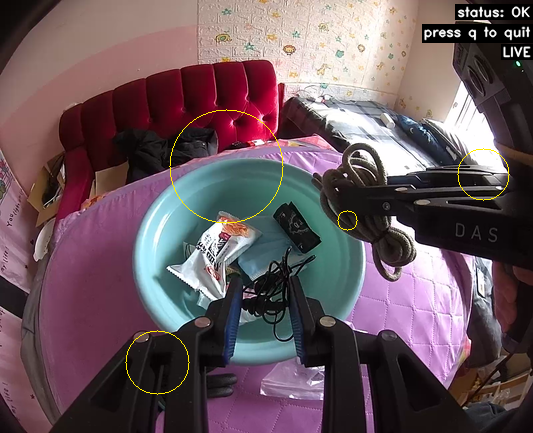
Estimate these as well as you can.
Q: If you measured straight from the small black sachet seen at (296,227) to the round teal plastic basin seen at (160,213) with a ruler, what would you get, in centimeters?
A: 18.9 cm
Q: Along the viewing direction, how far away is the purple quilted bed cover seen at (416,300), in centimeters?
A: 26.5 cm
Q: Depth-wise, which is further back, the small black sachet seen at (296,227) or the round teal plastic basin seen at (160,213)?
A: The small black sachet
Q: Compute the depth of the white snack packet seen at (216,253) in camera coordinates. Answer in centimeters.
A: 24.4 cm
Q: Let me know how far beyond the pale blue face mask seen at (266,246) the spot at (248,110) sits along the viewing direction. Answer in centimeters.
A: 70.0 cm
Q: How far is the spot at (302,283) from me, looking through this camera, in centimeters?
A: 28.2 cm
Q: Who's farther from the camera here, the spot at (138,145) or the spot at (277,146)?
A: The spot at (138,145)
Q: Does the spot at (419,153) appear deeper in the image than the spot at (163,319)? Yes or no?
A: Yes
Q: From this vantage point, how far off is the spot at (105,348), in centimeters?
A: 19.6 cm
